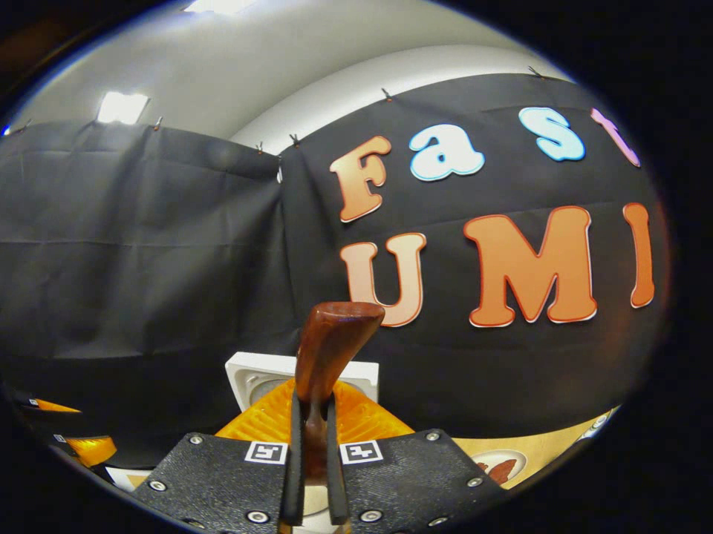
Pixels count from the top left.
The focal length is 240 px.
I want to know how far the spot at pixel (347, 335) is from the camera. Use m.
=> about 0.085 m
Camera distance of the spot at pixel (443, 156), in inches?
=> about 24.2 in
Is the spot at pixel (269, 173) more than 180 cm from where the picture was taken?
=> no
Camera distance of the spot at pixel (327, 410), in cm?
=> about 10.3 cm
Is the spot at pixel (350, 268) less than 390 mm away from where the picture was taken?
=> no
